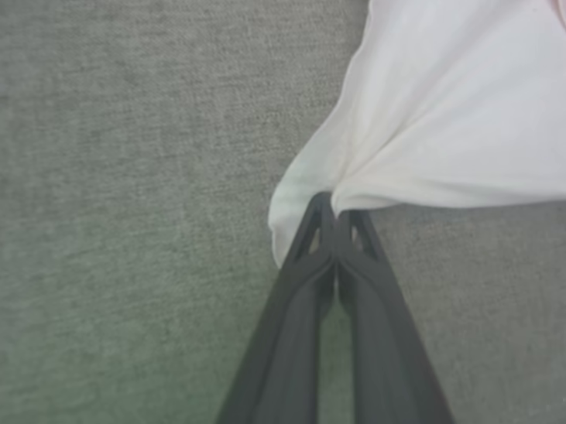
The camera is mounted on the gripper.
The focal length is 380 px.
So is pixel (369, 173) further from the camera than 0.2 meters, would you say?
No.
Could you estimate how far pixel (512, 373) is from the camera? I need it in m.
0.101 meters.
the camera and pixel (60, 63) less than 0.2 meters apart?
Yes.
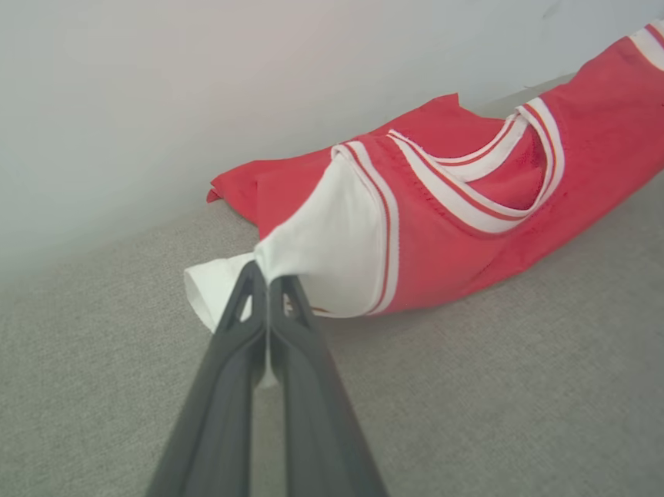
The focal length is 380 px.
So is pixel (152, 79) further from the camera than 0.2 meters, would you say?
Yes.
Could you estimate how far pixel (271, 183) is from the camera? I need it in m.
0.361 meters.
the camera and pixel (48, 332) less than 0.5 meters apart?
Yes.
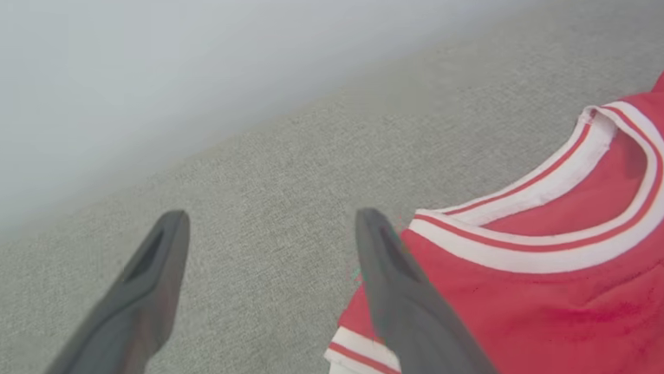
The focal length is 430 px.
So is pixel (445, 91) further from the camera than 0.2 meters, would you say?
Yes.
Could you estimate how far pixel (293, 180) is from the camera? I need it in m.
0.311 meters.
the camera and pixel (573, 65) less than 0.23 meters apart?
No.
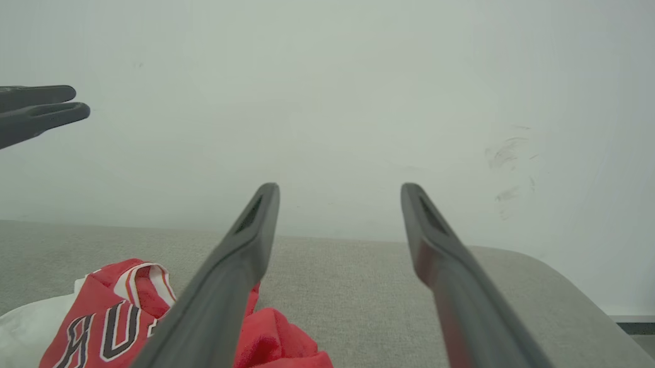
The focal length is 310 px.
So is pixel (71, 55) further from the camera than 0.3 meters, would you say?
Yes.
Could you estimate how far pixel (393, 152) is from the camera? I need it in m.
0.612 meters.
the camera and pixel (622, 150) less than 0.3 meters apart?
No.
